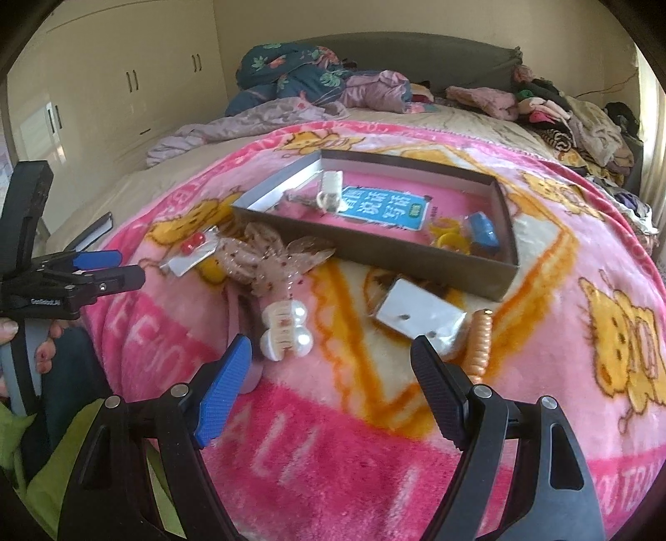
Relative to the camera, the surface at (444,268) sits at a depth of 20.0 cm.
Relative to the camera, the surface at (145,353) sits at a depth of 19.1 cm.
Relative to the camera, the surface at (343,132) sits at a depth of 62.9 cm.
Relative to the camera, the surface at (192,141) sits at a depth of 88.1 cm.
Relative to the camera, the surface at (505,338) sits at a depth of 16.8 cm.
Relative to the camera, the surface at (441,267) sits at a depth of 20.1 cm.
